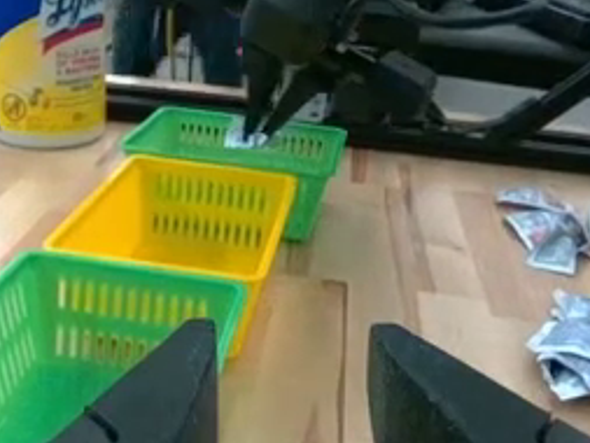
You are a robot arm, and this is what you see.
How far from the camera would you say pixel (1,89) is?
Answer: 639 millimeters
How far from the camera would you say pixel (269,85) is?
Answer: 510 millimeters
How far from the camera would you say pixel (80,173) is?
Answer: 614 millimeters
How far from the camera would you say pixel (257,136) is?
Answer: 549 millimeters
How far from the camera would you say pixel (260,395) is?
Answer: 383 millimeters
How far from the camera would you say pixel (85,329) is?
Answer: 373 millimeters
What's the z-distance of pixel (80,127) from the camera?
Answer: 673 millimeters
